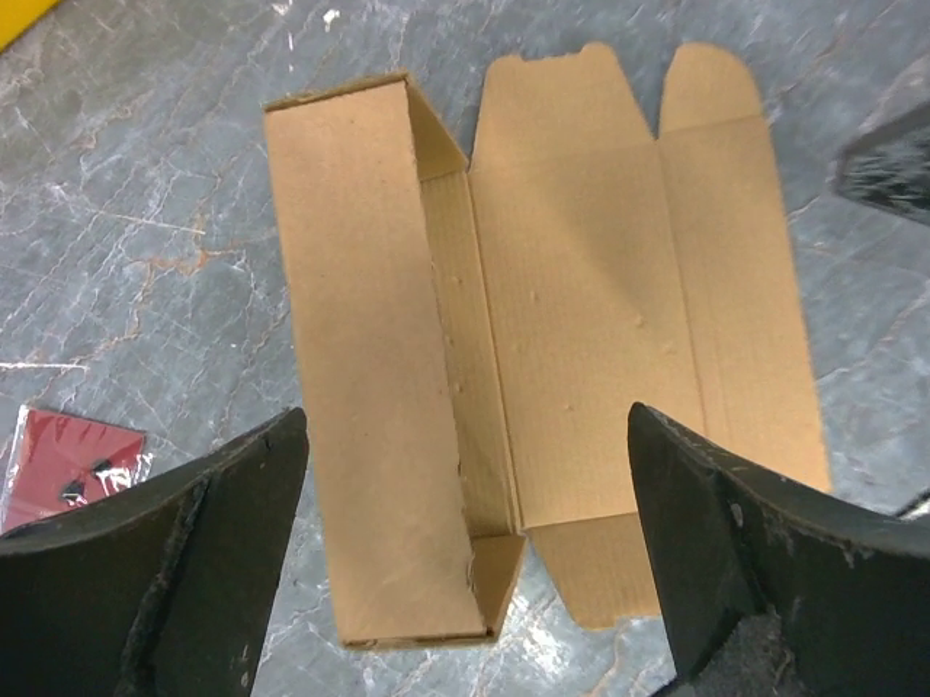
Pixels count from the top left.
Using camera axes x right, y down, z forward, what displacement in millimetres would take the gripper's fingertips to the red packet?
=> (-195, 35, 126)
